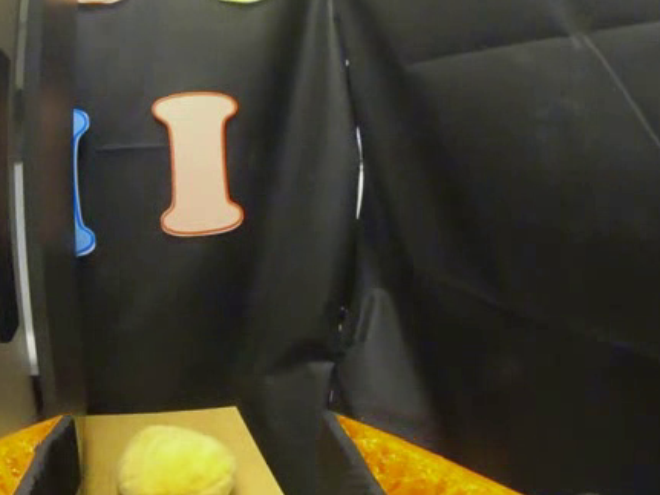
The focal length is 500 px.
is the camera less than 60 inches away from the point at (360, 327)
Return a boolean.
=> True
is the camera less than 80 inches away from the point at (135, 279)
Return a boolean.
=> True
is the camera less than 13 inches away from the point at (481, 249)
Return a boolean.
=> False
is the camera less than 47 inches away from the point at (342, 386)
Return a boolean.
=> True
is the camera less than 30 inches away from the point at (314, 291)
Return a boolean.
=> False
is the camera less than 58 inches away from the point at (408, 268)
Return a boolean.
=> True
